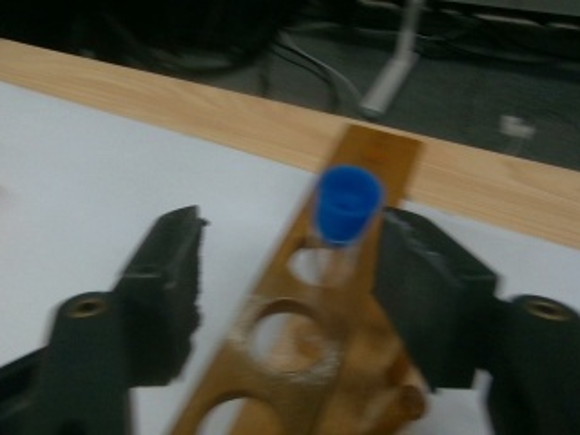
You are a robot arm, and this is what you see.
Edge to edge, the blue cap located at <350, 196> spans 15 mm.
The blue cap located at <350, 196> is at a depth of 100 mm.
